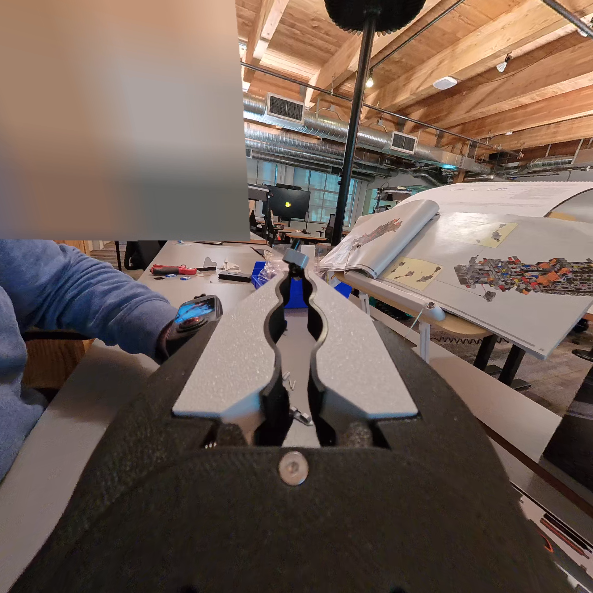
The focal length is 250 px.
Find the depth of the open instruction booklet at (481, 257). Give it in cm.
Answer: 36.5 centimeters
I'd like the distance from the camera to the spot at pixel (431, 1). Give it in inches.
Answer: 94.0 inches
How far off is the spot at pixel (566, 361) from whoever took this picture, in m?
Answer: 2.369 meters
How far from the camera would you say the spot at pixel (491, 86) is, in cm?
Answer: 403.4 centimeters
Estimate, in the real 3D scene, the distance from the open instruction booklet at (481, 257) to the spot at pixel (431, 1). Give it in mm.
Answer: 3582 millimeters
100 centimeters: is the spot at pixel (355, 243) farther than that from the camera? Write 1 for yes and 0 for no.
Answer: 0
